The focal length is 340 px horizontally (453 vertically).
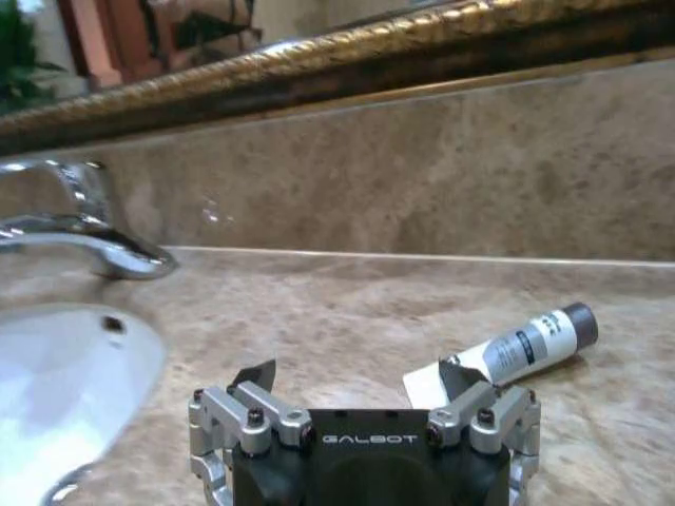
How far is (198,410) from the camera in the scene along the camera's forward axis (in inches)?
5.87

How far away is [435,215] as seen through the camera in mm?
351

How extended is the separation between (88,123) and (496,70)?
0.561 meters

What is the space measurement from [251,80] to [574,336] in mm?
348

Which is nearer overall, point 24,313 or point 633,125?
point 633,125

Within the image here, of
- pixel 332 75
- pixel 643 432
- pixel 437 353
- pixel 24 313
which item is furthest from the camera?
pixel 24 313

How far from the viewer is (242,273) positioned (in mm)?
405

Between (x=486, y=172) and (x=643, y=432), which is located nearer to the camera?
(x=643, y=432)

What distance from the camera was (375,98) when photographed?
345 mm

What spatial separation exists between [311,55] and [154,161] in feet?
0.917

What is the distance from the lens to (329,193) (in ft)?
1.286

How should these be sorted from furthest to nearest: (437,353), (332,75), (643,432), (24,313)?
(24,313)
(332,75)
(437,353)
(643,432)

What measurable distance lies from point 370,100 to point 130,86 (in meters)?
0.330

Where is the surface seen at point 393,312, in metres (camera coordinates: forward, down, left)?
(0.293, 0.033, -0.046)

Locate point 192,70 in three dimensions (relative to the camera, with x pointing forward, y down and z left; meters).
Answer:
(0.408, -0.171, 0.176)

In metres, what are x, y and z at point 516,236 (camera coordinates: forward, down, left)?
(0.326, -0.017, -0.168)

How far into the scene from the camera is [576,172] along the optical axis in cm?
29.4

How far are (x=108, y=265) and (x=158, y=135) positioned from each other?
14.6 centimetres

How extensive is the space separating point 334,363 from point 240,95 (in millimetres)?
272

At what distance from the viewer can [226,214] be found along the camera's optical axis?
1.508 ft

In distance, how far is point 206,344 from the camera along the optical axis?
0.969 ft

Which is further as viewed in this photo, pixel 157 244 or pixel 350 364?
pixel 157 244

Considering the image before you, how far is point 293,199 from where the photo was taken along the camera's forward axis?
0.413 meters
